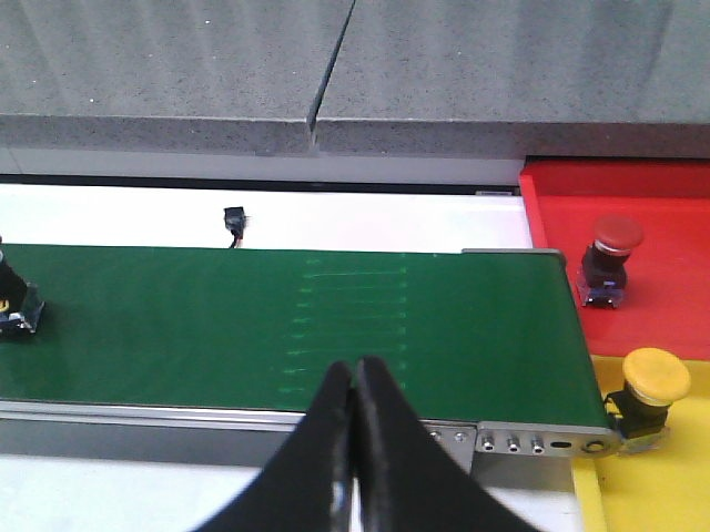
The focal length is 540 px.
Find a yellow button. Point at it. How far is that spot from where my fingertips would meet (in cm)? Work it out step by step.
Where the fingertips would meet: at (365, 402), depth ≈ 11.7 cm
Yellow button: at (659, 379), depth ≈ 33.0 cm
Forward = object depth - fingertip depth = 33.0 - 11.7 = 21.3 cm
Right of the fingertips ≈ 18.1 cm
Down from the fingertips ≈ 4.4 cm
Total distance = √(forward² + right² + down²) = √(21.3² + 18.1² + 4.4²) = 28.3 cm
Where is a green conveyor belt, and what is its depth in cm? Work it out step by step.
Position in the image: (146, 326)
Edges: (44, 317), (583, 340)
Size in the image = √((583 - 44)² + (340 - 317)²) = 539 px
Real size ≈ 38.1 cm
Distance = focal length × real size / size in the image = 540 × 38.1 / 539 = 38.2 cm
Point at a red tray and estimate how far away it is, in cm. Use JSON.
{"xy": [663, 310], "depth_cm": 46.3}
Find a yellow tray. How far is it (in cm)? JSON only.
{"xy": [655, 490], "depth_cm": 35.6}
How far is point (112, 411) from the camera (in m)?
0.346
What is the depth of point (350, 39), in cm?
70.0
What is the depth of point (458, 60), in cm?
63.7
